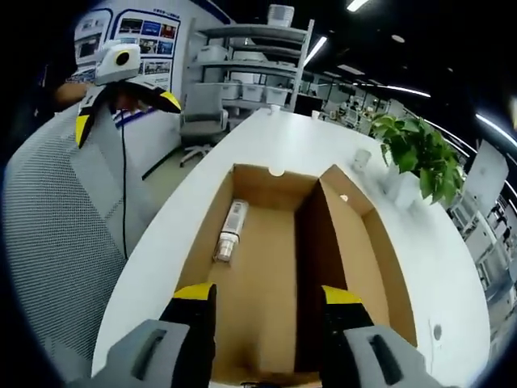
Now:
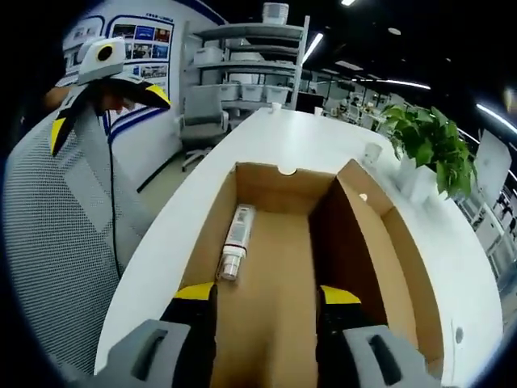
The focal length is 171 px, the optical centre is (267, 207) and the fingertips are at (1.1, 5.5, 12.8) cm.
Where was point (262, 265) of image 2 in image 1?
[252, 252]
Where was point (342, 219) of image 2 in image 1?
[321, 217]
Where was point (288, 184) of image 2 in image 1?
[277, 184]
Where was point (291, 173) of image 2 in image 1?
[280, 175]
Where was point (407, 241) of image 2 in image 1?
[384, 240]
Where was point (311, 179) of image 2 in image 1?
[297, 181]
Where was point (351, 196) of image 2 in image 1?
[331, 198]
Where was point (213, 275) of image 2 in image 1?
[210, 256]
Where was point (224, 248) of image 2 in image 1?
[220, 234]
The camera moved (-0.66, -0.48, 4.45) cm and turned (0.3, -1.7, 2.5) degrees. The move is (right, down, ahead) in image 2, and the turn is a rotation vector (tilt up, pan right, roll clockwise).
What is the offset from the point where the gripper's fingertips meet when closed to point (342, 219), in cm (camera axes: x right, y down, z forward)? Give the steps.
Match in image 1: (321, 217)
Lens distortion: too large to triangulate
Depth ≈ 20.2 cm
Right of the camera ≈ 9.4 cm
Down from the camera ≈ 1.5 cm
Offset = (right, down, depth) − fingertips = (9.4, 1.5, 20.2) − (1.1, 5.5, 12.8) = (8.3, -4.0, 7.4) cm
Between the fingers? no
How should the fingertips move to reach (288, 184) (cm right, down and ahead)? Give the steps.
Match in image 1: (277, 184)
Lens distortion: small
Corrected for the turn = (277, 184) rotated by (-0.3, 1.7, -2.5) degrees = (281, 184)
Shift in x = 281 − 288 = -7 px, too small to triangulate
Depth ≈ 26.0 cm
Right of the camera = (x − centre x) × depth / focal length = (288 − 267) × 26.0 / 171 = 3.2 cm
Down from the camera = (y − centre y) × depth / focal length = (184 − 207) × 26.0 / 171 = -3.5 cm
Offset = (right, down, depth) − fingertips = (3.2, -3.5, 26.0) − (1.1, 5.5, 12.8) = (2.1, -9.0, 13.2) cm
Between the fingers? no
